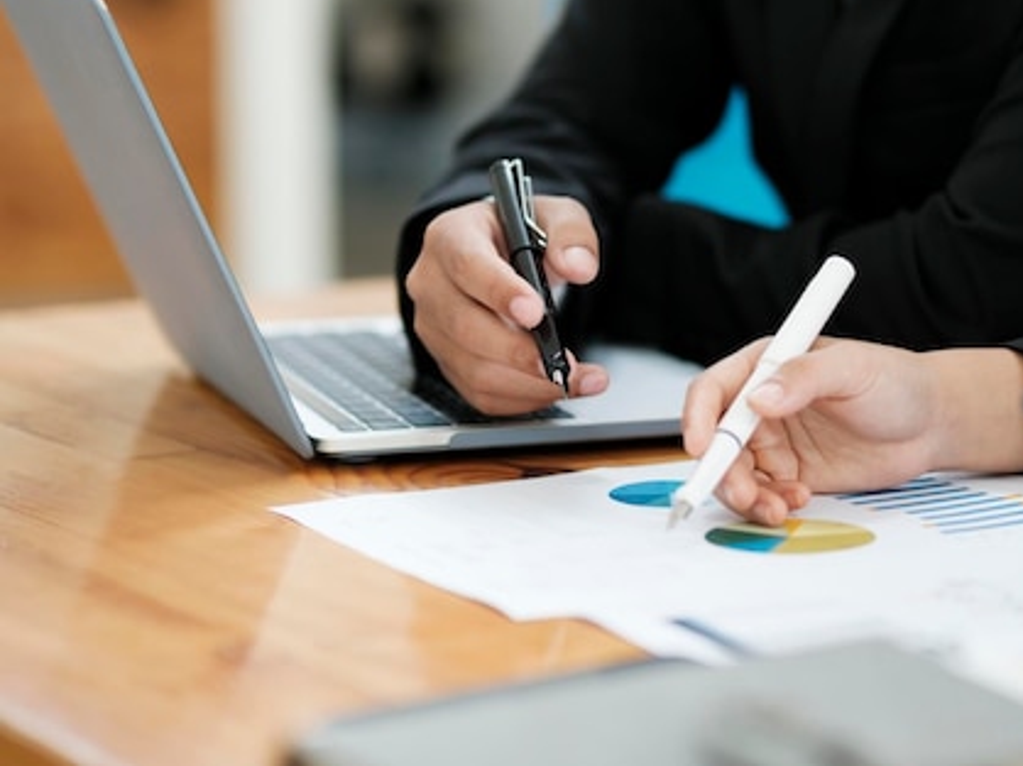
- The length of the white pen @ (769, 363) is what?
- Around 0.15m.
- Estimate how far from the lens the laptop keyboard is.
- Around 1.65m.
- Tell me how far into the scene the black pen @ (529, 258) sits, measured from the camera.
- Around 1.56m.
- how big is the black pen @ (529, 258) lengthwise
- Around 0.12m.
